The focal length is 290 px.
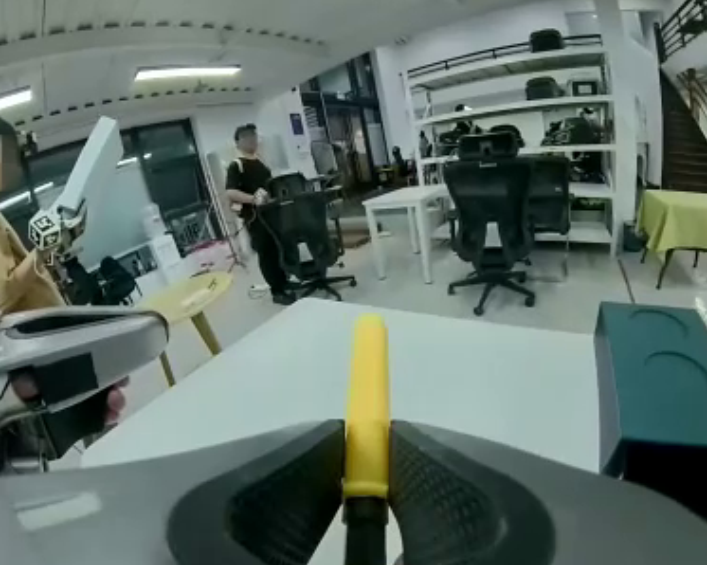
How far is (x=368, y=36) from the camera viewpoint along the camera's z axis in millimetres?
3087

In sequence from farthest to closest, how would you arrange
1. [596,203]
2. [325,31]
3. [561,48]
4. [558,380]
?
[325,31], [596,203], [561,48], [558,380]

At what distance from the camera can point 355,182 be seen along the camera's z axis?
615.2cm

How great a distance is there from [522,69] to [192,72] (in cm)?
336.3

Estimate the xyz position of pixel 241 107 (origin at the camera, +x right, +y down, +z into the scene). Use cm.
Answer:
(-200.0, -308.9, 446.6)

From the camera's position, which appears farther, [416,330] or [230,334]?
[230,334]

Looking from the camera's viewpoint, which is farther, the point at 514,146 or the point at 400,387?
the point at 514,146

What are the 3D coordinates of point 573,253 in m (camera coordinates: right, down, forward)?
(2.132, -0.293, 2.339)

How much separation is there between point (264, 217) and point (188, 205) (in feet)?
10.502

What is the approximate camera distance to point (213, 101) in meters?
4.051

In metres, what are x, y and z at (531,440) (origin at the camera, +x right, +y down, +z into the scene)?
(0.202, 0.182, 0.267)

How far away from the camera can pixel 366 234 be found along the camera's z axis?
4.134 meters

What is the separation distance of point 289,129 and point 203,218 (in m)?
2.344

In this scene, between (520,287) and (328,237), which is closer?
(520,287)

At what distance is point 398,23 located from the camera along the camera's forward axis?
2.813m

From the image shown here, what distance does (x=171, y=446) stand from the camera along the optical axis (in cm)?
37.6

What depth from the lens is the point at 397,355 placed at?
0.471 m

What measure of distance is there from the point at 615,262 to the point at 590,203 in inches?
36.84

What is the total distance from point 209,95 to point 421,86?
11.372ft

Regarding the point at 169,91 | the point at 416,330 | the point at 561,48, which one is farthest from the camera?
the point at 169,91

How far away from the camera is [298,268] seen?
228.2cm

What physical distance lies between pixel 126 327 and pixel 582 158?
13.944 feet

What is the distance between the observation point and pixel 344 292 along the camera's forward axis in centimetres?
266.9
